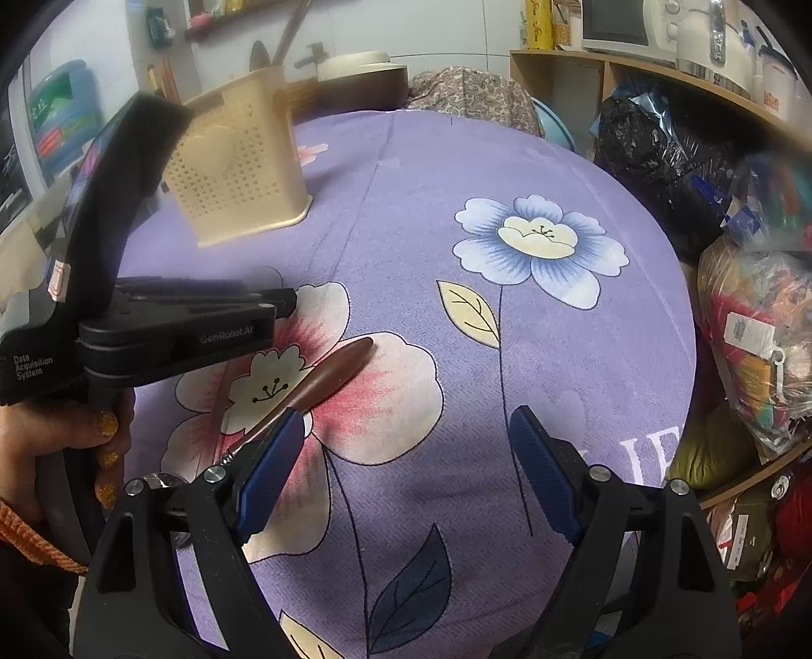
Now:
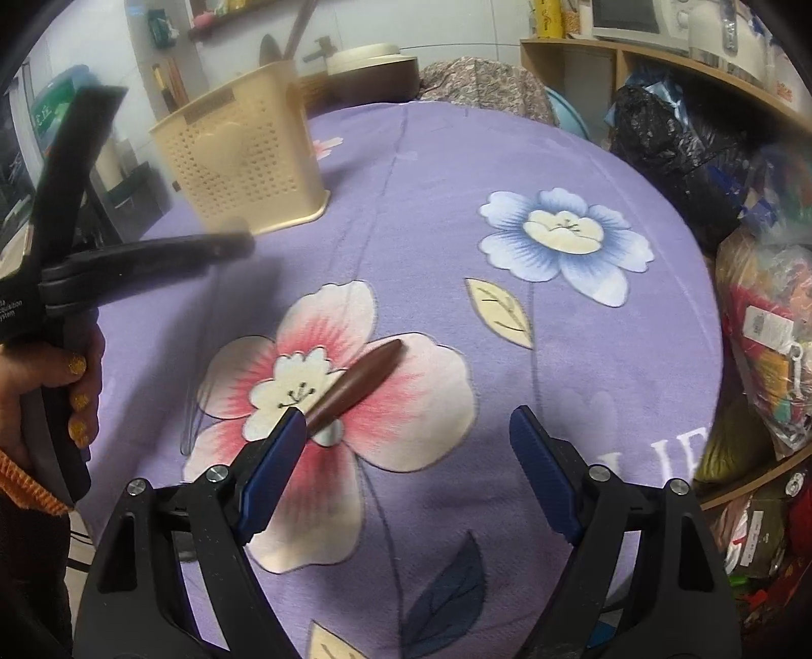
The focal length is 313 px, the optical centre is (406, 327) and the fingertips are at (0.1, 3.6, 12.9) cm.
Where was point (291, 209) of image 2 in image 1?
[273, 212]
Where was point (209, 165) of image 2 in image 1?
[197, 167]
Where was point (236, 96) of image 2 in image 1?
[226, 100]
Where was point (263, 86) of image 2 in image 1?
[251, 91]
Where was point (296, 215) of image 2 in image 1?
[278, 218]
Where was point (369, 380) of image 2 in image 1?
[339, 376]
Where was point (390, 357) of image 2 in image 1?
[360, 355]
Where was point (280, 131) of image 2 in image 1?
[266, 135]
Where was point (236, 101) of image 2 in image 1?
[225, 104]
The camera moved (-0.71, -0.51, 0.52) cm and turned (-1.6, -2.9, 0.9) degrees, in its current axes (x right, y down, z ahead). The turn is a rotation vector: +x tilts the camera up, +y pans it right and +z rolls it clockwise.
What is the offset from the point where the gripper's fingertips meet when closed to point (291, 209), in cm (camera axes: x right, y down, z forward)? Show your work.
Same point in image 1: (273, 212)
Lens distortion: too large to triangulate
Depth ~ 26.4 cm
Right of the camera ~ -10.9 cm
Down from the camera ~ -11.1 cm
Offset = (right, down, depth) - fingertips = (-10.9, -11.1, 26.4) - (0.1, 3.6, 12.9) = (-11.0, -14.7, 13.5) cm
Between the fingers? no
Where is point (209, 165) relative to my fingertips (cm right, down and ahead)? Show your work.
Same point in image 1: (197, 167)
Lens distortion: too large to triangulate
Depth ~ 21.0 cm
Right of the camera ~ -17.6 cm
Down from the camera ~ -14.5 cm
Offset = (right, down, depth) - fingertips = (-17.6, -14.5, 21.0) - (0.1, 3.6, 12.9) = (-17.7, -18.1, 8.1) cm
Between the fingers? no
